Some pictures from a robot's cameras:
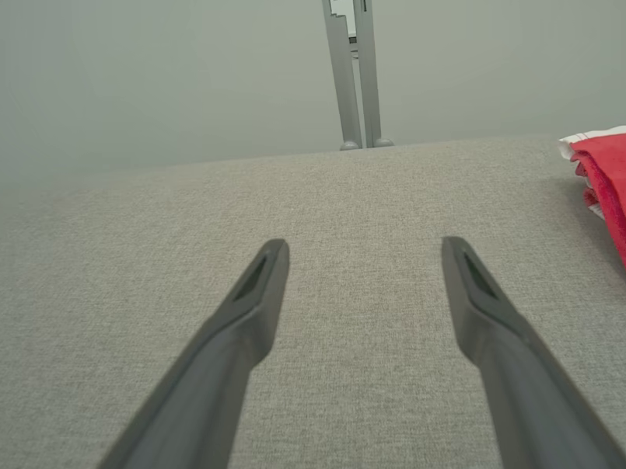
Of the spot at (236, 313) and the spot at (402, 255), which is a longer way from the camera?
the spot at (402, 255)
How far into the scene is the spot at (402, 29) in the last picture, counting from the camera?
roughly 0.625 m
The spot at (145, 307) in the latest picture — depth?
roughly 0.275 m
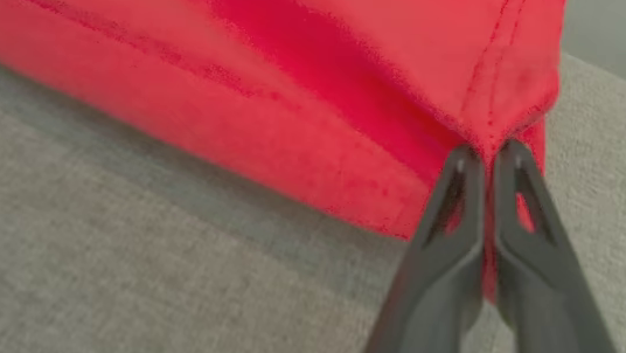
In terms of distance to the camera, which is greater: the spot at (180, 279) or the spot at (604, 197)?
the spot at (604, 197)
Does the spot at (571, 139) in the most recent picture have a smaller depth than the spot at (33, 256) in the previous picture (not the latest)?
yes
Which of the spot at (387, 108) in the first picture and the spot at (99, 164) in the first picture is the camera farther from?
the spot at (99, 164) in the first picture
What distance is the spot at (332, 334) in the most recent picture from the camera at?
roughly 0.151 m
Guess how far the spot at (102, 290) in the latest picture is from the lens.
roughly 0.152 m
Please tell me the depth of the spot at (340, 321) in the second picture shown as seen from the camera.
roughly 0.151 m
